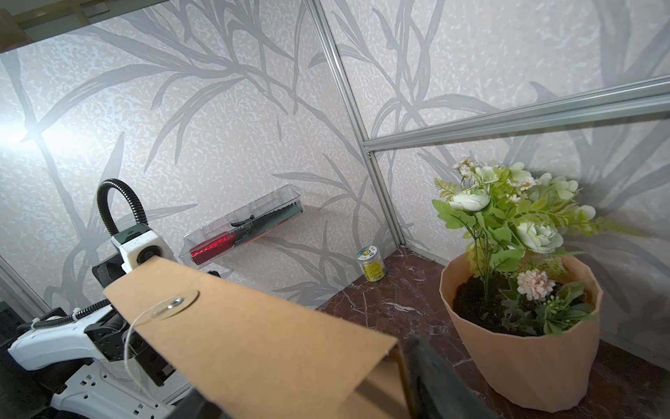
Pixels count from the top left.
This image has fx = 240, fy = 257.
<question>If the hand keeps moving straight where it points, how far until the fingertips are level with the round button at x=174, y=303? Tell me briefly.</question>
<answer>1.2 in or so.</answer>
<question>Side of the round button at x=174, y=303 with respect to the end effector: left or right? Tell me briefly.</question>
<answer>Confirmed: left.</answer>
